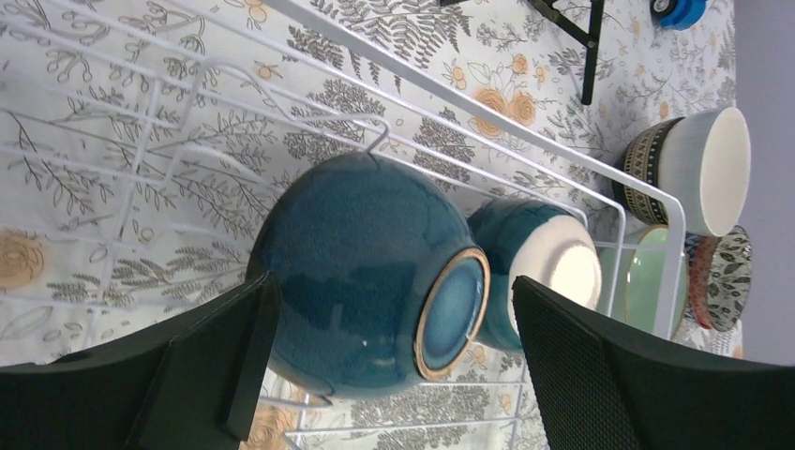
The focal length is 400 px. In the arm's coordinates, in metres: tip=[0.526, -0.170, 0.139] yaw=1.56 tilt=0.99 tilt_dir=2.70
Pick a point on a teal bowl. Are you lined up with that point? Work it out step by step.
Teal bowl: at (371, 253)
Spot straight below the gripper: (390, 279)
Gap right in the image ≈ -0.005 m
Gap up in the image ≈ 0.009 m
Image right, in the arm's axes = (cos(yaw), sin(yaw)) = (cos(1.56), sin(1.56)) = (0.011, 1.000)
Image up, in the arm's axes = (-sin(yaw), cos(yaw)) = (-1.000, 0.011)
Move = gap right * image right + gap up * image up = -0.005 * (0.011, 1.000) + 0.009 * (-1.000, 0.011) = (-0.009, -0.005) m
Goal = tip + move = (0.526, -0.170) + (-0.009, -0.005) = (0.517, -0.175) m
Length of the move = sqrt((-0.009)^2 + (-0.005)^2) = 0.010 m
Lined up (within 0.02 m)? 0.010 < 0.02, so yes
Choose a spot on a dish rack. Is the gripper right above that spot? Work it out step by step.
Dish rack: at (274, 110)
Spot straight below the gripper: (390, 279)
Gap right in the image ≈ -0.011 m
Gap up in the image ≈ 0.090 m
Image right, in the arm's axes = (cos(yaw), sin(yaw)) = (cos(1.56), sin(1.56)) = (0.011, 1.000)
Image up, in the arm's axes = (-sin(yaw), cos(yaw)) = (-1.000, 0.011)
Move = gap right * image right + gap up * image up = -0.011 * (0.011, 1.000) + 0.090 * (-1.000, 0.011) = (-0.090, -0.010) m
Goal = tip + move = (0.526, -0.170) + (-0.090, -0.010) = (0.436, -0.180) m
Length of the move = sqrt((-0.090)^2 + (-0.010)^2) = 0.091 m
Lined up (within 0.02 m)? 0.091 >= 0.02, so no
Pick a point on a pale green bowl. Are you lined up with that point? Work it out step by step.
Pale green bowl: at (644, 311)
Spot straight below the gripper: (390, 279)
Gap right in the image ≈ 0.350 m
Gap up in the image ≈ -0.067 m
Image right, in the arm's axes = (cos(yaw), sin(yaw)) = (cos(1.56), sin(1.56)) = (0.011, 1.000)
Image up, in the arm's axes = (-sin(yaw), cos(yaw)) = (-1.000, 0.011)
Move = gap right * image right + gap up * image up = 0.350 * (0.011, 1.000) + (-0.067) * (-1.000, 0.011) = (0.071, 0.349) m
Goal = tip + move = (0.526, -0.170) + (0.071, 0.349) = (0.597, 0.179) m
Length of the move = sqrt(0.071^2 + 0.349^2) = 0.356 m
Lined up (within 0.02 m)? 0.356 >= 0.02, so no
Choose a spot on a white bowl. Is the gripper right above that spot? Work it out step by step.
White bowl: at (705, 154)
Spot straight below the gripper: (390, 279)
Gap right in the image ≈ 0.317 m
Gap up in the image ≈ 0.079 m
Image right, in the arm's axes = (cos(yaw), sin(yaw)) = (cos(1.56), sin(1.56)) = (0.011, 1.000)
Image up, in the arm's axes = (-sin(yaw), cos(yaw)) = (-1.000, 0.011)
Move = gap right * image right + gap up * image up = 0.317 * (0.011, 1.000) + 0.079 * (-1.000, 0.011) = (-0.076, 0.318) m
Goal = tip + move = (0.526, -0.170) + (-0.076, 0.318) = (0.450, 0.148) m
Length of the move = sqrt((-0.076)^2 + 0.318^2) = 0.327 m
Lined up (within 0.02 m)? 0.327 >= 0.02, so no
